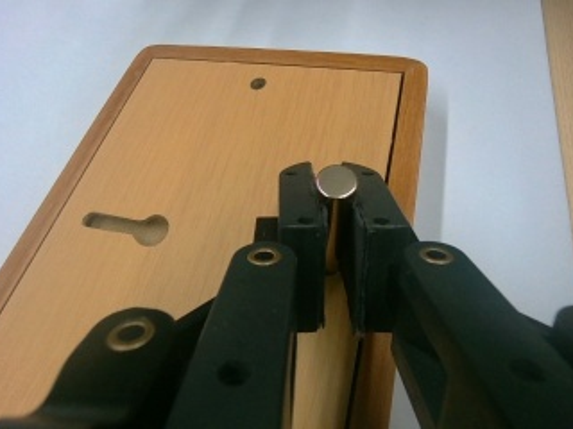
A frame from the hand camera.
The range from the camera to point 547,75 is 17cm.
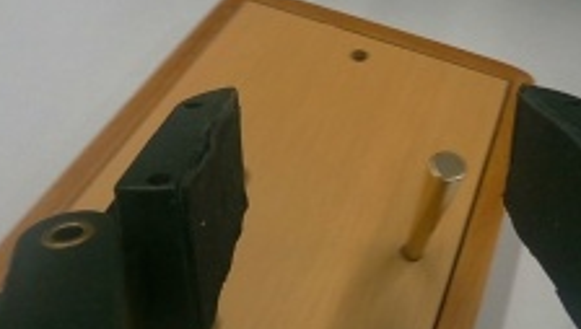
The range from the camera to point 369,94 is 22cm.
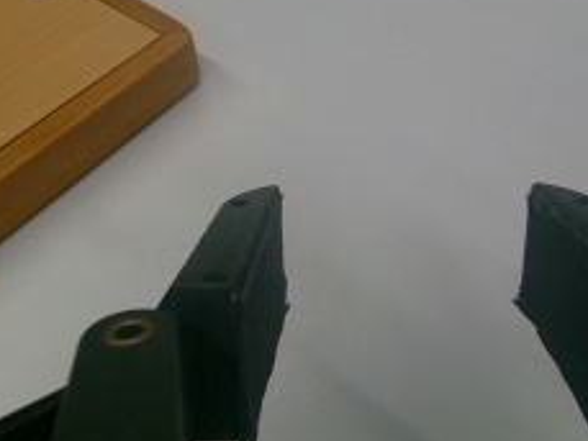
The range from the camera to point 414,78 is 21cm.
